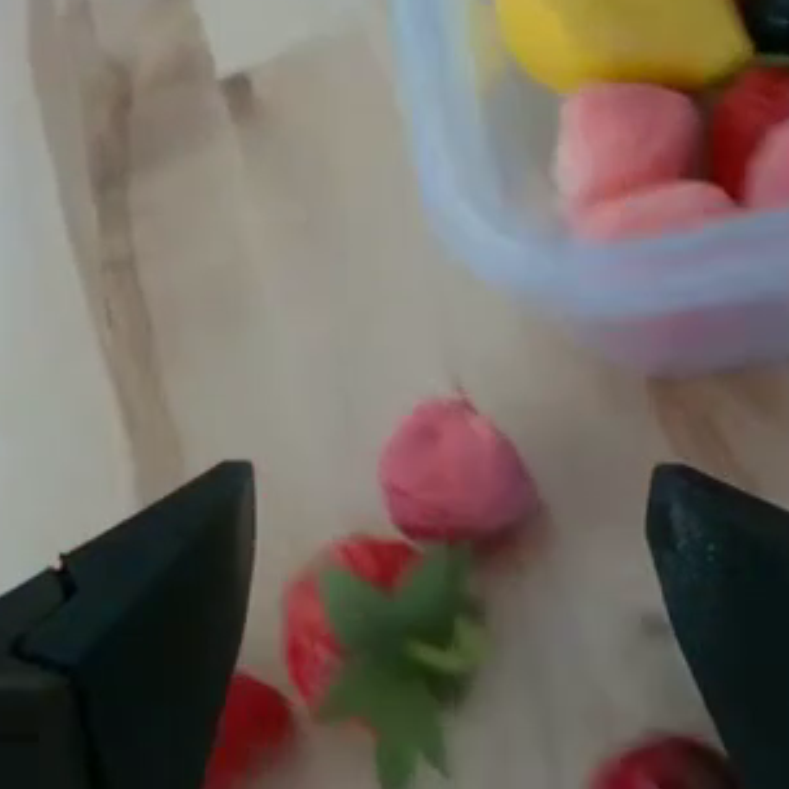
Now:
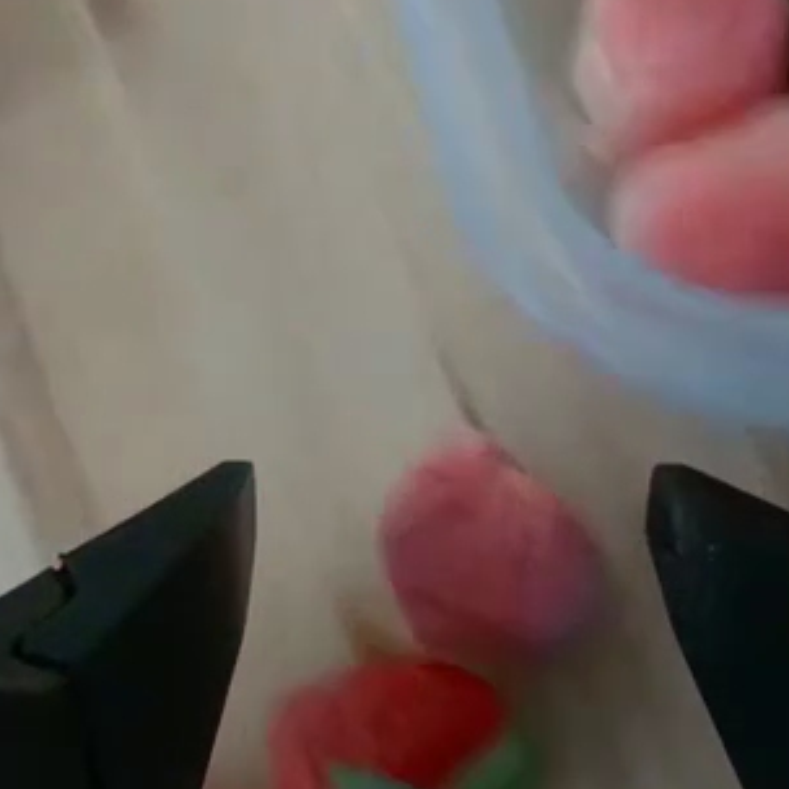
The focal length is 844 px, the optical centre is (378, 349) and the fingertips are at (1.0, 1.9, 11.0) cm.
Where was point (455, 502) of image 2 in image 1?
[430, 425]
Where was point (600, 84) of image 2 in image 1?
[565, 166]
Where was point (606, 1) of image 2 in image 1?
[575, 112]
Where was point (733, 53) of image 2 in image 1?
[651, 147]
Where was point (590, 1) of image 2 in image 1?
[567, 113]
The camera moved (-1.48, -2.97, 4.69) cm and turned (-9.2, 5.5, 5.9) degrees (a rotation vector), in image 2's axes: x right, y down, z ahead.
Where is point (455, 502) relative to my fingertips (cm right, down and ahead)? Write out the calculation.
In image 1: (430, 425)
Lens distortion: small
Corrected for the turn = (430, 425) rotated by (9.2, -5.5, -5.9) degrees = (349, 288)
Parallax in y = 288 - 502 = -214 px
Pixels from centre = 288 - 349 = -61 px
Depth = (focal length * move down - pixels from centre * move ahead) / parallax = (844 * (-2.97) - (-61) * 4.69) / (-214) = (-2506.68 - (-286.09)) / (-214) = -2220.59 / (-214) = 10.4 cm
Right of the camera = (x - centre x) * depth / focal length = (455 - 378) * 10.4 / 844 = 0.9 cm
Down from the camera = (y - centre y) * depth / focal length = (502 - 349) * 10.4 / 844 = 1.9 cm
Offset = (right, down, depth) - fingertips = (0.9, 1.9, 10.4) - (1.0, 1.9, 11.0) = (-0.1, 0.0, -0.6) cm
Would closing now pinch that exact spot? yes
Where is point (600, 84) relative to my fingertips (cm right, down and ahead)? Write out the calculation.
In image 1: (565, 166)
Lens distortion: small
Corrected for the turn = (565, 166) rotated by (9.2, -5.5, -5.9) degrees = (461, 7)
Parallax in x = 461 - 600 = -139 px
Pixels from centre = 461 - 378 = 83 px
Depth = (focal length * move right - pixels from centre * move ahead) / parallax = (844 * (-1.48) - 83 * 4.69) / (-139) = (-1249.12 - 389.27) / (-139) = -1638.39 / (-139) = 11.8 cm
Right of the camera = (x - centre x) * depth / focal length = (600 - 378) * 11.8 / 844 = 3.1 cm
Down from the camera = (y - centre y) * depth / focal length = (84 - 349) * 11.8 / 844 = -3.7 cm
Offset = (right, down, depth) - fingertips = (3.1, -3.7, 11.8) - (1.0, 1.9, 11.0) = (2.1, -5.6, 0.8) cm
Would closing now pinch that exact spot? no
